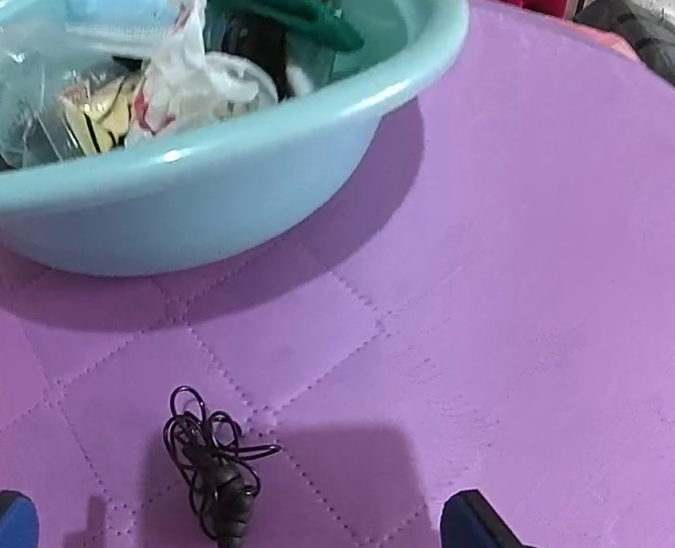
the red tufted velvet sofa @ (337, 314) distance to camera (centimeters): no red tufted velvet sofa in view
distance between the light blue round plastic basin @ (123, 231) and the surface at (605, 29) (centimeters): 131.8
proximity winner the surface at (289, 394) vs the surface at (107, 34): surface at (289, 394)
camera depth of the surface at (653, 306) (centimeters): 19.7
